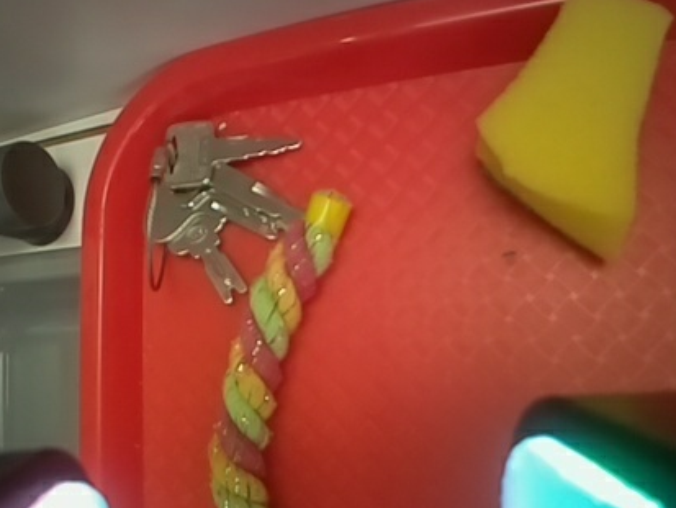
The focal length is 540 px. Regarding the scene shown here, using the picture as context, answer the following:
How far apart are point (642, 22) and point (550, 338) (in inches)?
3.07

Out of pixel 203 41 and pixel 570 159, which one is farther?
pixel 203 41

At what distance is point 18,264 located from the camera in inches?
8.45

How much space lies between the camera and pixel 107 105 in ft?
0.674

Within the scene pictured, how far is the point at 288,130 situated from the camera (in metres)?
0.178

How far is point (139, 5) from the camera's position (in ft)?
0.505

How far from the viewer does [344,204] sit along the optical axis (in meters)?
0.161

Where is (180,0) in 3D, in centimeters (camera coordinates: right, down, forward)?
(-4.4, -7.2, 15.3)

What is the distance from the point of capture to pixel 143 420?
0.179 meters

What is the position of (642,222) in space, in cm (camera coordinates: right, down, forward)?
(7.8, -0.8, 14.1)

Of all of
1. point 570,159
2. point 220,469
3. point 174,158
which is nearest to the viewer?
point 570,159

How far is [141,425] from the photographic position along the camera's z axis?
17.8cm

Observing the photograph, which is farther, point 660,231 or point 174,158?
point 174,158

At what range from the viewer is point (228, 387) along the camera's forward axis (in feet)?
0.519

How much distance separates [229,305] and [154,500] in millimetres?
72

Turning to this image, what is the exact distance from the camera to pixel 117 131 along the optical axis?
183 millimetres

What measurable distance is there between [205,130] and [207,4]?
0.041m

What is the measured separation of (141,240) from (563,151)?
0.449 ft

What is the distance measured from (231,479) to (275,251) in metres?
0.069

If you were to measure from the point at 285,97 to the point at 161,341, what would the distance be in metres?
0.092

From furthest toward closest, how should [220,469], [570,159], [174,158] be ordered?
[174,158] > [220,469] > [570,159]

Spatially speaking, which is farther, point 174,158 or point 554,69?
point 174,158

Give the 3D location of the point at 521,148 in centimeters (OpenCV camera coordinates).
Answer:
(4.2, -2.4, 12.8)
